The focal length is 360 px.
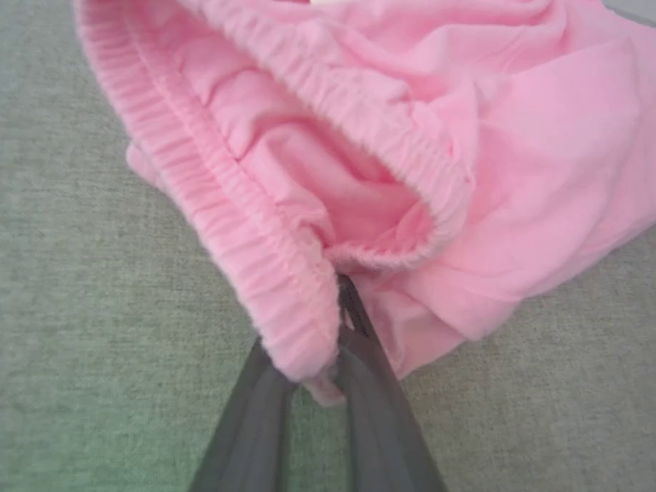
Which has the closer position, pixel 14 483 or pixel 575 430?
pixel 14 483

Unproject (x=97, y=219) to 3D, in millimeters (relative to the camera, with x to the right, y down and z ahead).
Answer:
(-65, -7, 100)

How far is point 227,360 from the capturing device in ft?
0.308

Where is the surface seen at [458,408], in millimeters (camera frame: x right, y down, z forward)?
(37, 46, 103)

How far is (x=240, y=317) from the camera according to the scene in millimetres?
98

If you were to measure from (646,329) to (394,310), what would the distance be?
4.09 inches

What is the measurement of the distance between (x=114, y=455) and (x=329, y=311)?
0.061 meters

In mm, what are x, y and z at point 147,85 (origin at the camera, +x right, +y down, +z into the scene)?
(-42, -37, 82)

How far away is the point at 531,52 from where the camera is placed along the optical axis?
0.145 meters

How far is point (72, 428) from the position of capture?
83mm

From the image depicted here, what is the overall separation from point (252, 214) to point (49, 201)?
0.066 m

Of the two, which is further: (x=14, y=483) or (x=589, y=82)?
(x=589, y=82)

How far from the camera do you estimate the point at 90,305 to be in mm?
92

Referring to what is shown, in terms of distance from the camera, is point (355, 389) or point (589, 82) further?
point (589, 82)

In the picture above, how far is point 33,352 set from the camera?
0.281 ft

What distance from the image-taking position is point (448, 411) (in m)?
0.102

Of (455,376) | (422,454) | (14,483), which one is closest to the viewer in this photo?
(422,454)

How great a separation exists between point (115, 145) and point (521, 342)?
141 millimetres

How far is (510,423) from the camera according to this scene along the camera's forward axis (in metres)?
0.105

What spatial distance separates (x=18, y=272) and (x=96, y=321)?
0.025 metres

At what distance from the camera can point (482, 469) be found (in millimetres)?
99

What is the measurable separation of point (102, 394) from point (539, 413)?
12.0 cm

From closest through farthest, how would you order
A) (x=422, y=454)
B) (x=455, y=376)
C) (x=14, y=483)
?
1. (x=422, y=454)
2. (x=14, y=483)
3. (x=455, y=376)
